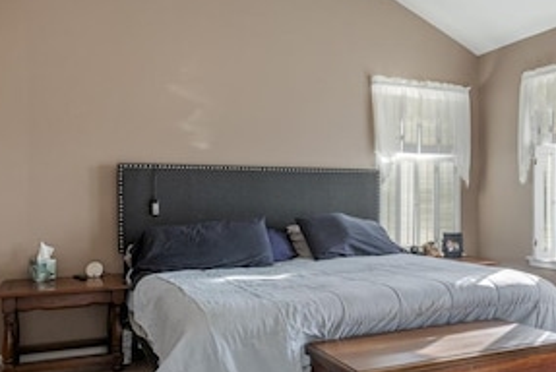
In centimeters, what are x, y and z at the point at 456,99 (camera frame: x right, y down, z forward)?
(172, -83, 558)

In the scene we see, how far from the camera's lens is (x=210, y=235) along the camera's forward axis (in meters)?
4.24

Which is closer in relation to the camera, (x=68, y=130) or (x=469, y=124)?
(x=68, y=130)

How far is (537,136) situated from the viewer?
4.95 metres

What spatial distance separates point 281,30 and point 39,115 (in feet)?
6.35

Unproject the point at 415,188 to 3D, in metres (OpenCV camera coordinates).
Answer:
(1.30, 0.03, 5.48)

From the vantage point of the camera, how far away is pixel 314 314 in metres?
2.66

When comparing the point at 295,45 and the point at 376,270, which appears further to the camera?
the point at 295,45

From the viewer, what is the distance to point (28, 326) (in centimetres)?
443

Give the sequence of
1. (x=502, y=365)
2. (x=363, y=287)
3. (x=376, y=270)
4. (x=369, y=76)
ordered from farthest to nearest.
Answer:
(x=369, y=76) > (x=376, y=270) > (x=363, y=287) > (x=502, y=365)

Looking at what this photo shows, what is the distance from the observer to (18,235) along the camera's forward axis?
14.6 ft

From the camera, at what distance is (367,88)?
5319 mm

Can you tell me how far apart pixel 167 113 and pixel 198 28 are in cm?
71

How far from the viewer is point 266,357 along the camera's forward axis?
8.33 ft

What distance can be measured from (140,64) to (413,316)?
2943 millimetres

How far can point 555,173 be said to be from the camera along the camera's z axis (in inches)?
191

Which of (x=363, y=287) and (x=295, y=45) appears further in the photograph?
(x=295, y=45)

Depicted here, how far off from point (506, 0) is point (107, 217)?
3579 mm

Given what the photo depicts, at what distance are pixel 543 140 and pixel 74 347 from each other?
157 inches

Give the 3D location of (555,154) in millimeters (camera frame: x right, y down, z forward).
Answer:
(2384, -277, 4865)

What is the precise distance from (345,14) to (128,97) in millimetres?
1969

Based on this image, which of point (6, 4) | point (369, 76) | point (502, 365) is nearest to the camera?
point (502, 365)

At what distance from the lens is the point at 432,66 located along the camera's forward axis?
18.3 ft
